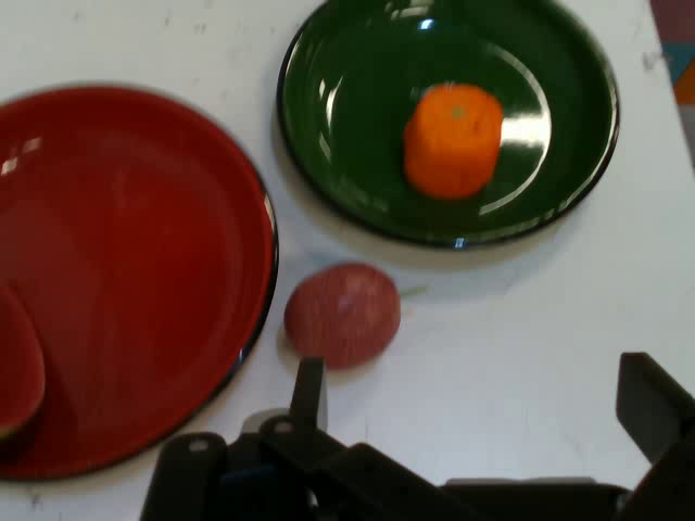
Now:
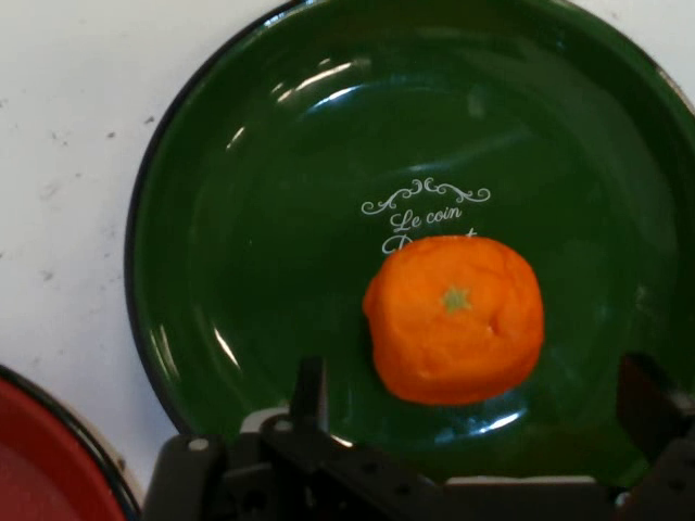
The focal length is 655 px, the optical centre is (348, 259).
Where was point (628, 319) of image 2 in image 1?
[556, 169]
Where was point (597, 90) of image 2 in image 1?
[558, 48]
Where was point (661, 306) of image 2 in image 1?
[575, 162]
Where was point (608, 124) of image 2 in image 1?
[561, 67]
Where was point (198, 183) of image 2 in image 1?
[323, 62]
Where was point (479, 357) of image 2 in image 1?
[466, 143]
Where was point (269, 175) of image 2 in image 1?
[363, 68]
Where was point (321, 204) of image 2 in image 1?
[390, 88]
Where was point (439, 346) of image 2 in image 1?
[446, 135]
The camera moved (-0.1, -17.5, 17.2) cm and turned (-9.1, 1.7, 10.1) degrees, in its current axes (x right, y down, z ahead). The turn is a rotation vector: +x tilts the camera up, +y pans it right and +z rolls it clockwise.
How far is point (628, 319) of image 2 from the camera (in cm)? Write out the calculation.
Match in image 1: (556, 169)
Lens distortion: small
With the camera's turn undone = (556, 169) rotated by (9.1, -1.7, -10.1) degrees = (514, 26)
Parallax in y = 26 - 319 = -293 px
Pixels from centre = 26 - 259 = -233 px
Depth = (focal length · move down - pixels from centre · move ahead) / parallax = (655 · (-17.5) - (-233) · 17.2) / (-293) = (-11462.5 - (-4007.6)) / (-293) = -7454.9 / (-293) = 25.4 cm
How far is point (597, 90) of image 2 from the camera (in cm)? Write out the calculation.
Match in image 1: (558, 48)
Lens distortion: small
With the camera's turn undone = (558, 48) rotated by (9.1, -1.7, -10.1) degrees = (499, -106)
Parallax in y = -106 - 90 = -196 px
Pixels from centre = -106 - 259 = -365 px
Depth = (focal length · move down - pixels from centre · move ahead) / parallax = (655 · (-17.5) - (-365) · 17.2) / (-196) = (-11462.5 - (-6278)) / (-196) = -5184.5 / (-196) = 26.5 cm
